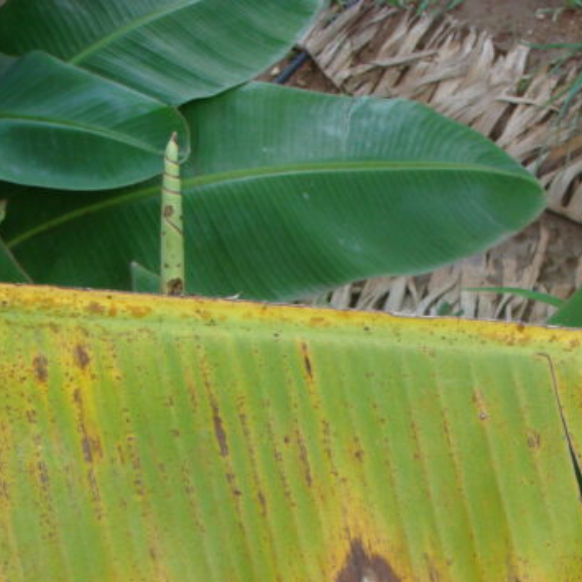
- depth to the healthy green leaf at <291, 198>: 110.7 cm
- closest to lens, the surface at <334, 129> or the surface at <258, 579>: the surface at <258, 579>
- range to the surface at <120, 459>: 65.3 cm
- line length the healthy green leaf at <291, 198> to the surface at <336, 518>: 52.1 cm
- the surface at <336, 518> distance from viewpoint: 66.3 cm
